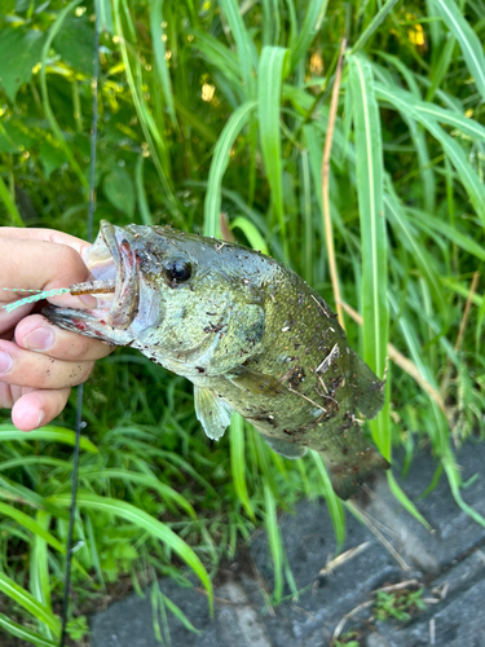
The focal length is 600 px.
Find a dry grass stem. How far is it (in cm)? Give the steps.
Position in the image: (327, 189)
Edge pixels: (340, 324), (343, 39)
Size in pixels = sqrt((343 - 340)^2 + (324 - 39)^2) = 285 px
Real size ≈ 18.7 cm
Depth = focal length * real size / size in pixels = 600 * 18.7 / 285 = 39.4 cm
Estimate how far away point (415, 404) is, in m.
0.551
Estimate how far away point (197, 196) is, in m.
0.535
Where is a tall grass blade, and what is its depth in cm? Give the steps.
Position in the image: (371, 233)
Edge pixels: (364, 58), (387, 458)
Size in pixels = sqrt((387 - 364)^2 + (458 - 58)^2) = 401 px
Real size ≈ 23.1 cm
Depth = focal length * real size / size in pixels = 600 * 23.1 / 401 = 34.6 cm
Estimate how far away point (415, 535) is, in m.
0.481
